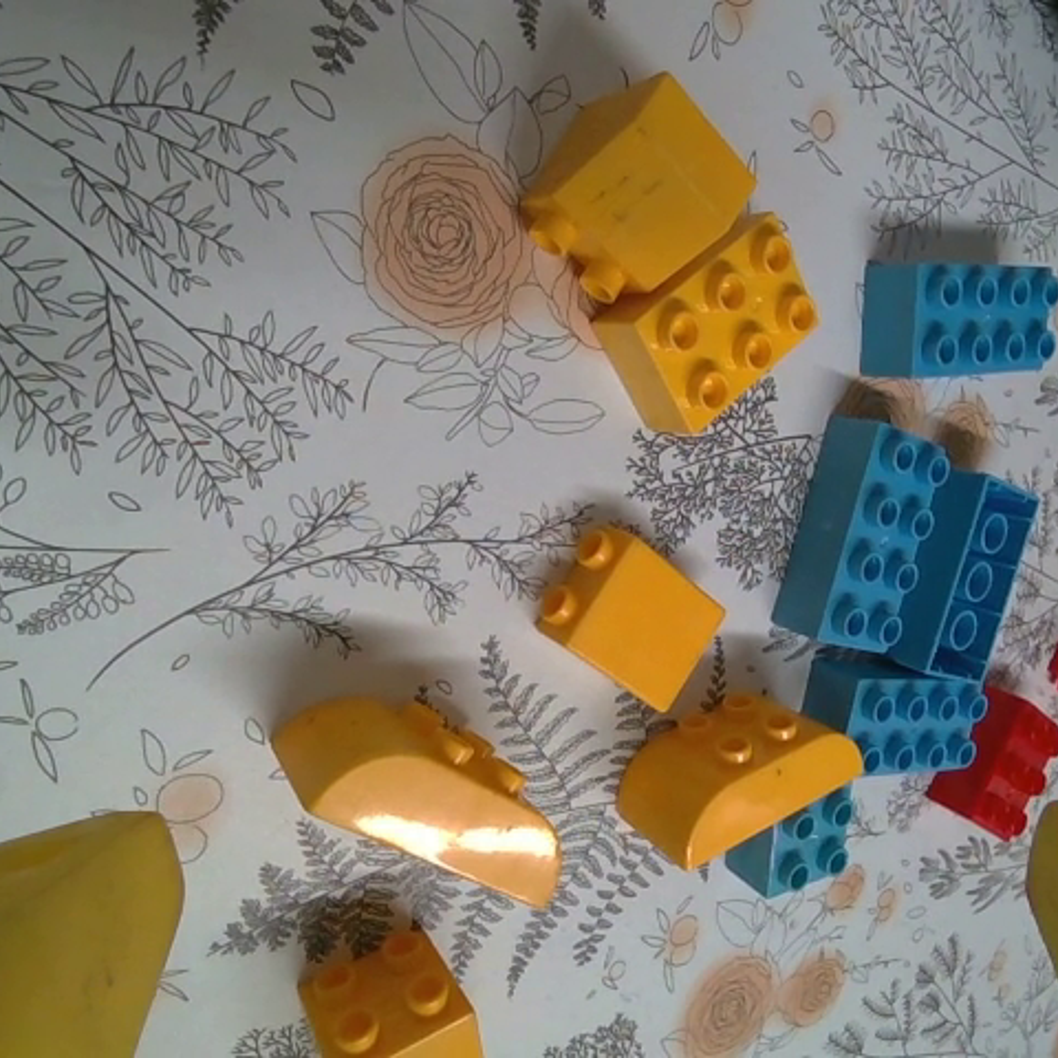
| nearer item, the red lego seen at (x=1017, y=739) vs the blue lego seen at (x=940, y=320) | blue lego |
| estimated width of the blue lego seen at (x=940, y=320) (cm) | 3.0 |
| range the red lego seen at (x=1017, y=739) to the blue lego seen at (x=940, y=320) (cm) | 15.8 |
